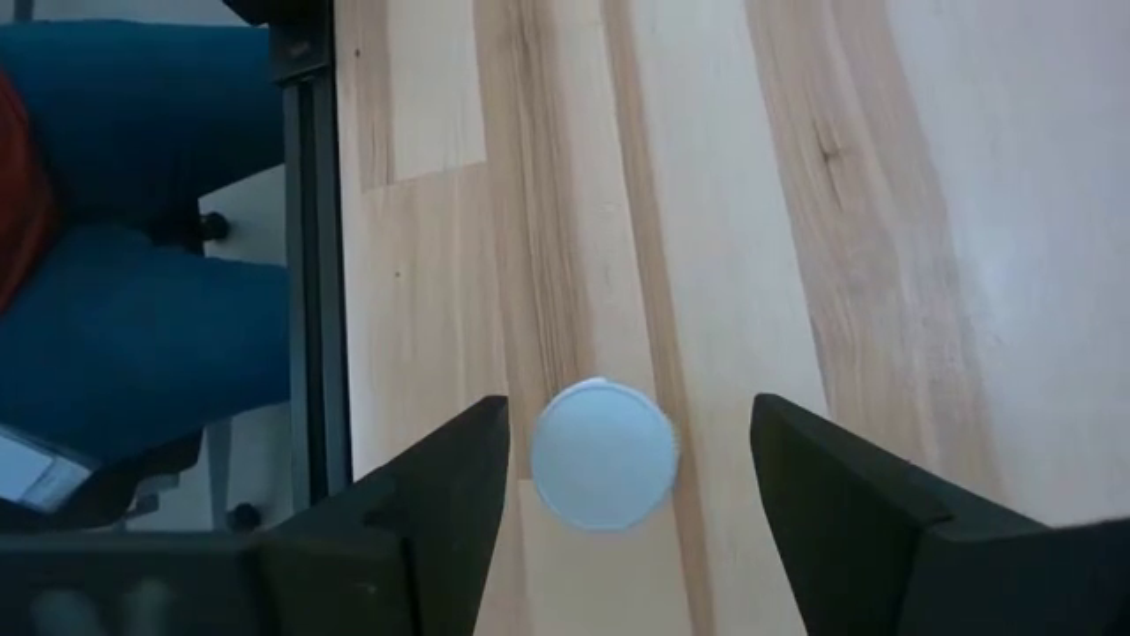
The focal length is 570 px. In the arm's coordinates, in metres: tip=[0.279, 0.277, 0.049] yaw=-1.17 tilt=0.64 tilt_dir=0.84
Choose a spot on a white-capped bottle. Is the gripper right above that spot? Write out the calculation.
White-capped bottle: at (602, 454)
Where the gripper would land: (623, 418)
Offset right in the image ≈ -0.002 m
Offset up in the image ≈ -0.007 m
Image right, in the arm's axes = (cos(yaw), sin(yaw)) = (cos(-1.17), sin(-1.17)) = (0.390, -0.921)
Image up, in the arm's axes = (-sin(yaw), cos(yaw)) = (0.921, 0.390)
Move = offset right × image right + offset up × image up = -0.002 × (0.390, -0.921) + (-0.007) × (0.921, 0.390) = (-0.007, -0.001) m
Goal = tip + move = (0.279, 0.277) + (-0.007, -0.001) = (0.272, 0.276) m
Length of the move = √((-0.007)² + (-0.001)²) = 0.007 m
Lined up (within 0.02 m)? 0.007 < 0.02, so yes
